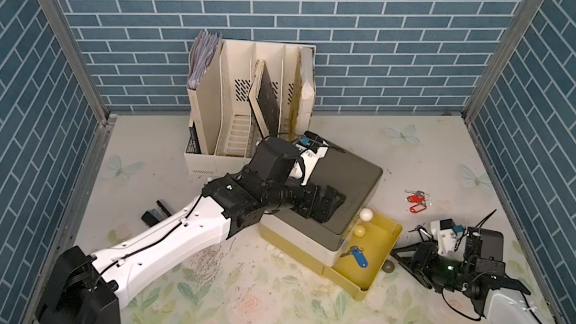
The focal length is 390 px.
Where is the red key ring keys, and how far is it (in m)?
(418, 197), 1.046 m
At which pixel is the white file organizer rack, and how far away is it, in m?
(249, 92), 0.993 m
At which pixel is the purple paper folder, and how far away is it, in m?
(205, 46), 0.965 m
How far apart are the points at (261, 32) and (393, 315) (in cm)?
77.0
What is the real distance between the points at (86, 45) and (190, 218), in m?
0.78
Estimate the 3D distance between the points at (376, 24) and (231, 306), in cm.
79.3
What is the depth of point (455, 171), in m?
1.10
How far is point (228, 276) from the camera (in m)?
0.90
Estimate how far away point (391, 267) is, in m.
0.88
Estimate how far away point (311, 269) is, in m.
0.91
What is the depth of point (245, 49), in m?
1.05
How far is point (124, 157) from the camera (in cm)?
112.3
